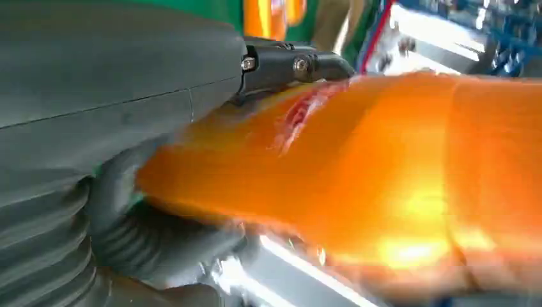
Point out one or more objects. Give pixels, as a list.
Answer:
- bottle (383, 179)

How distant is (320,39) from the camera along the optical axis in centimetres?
87.2
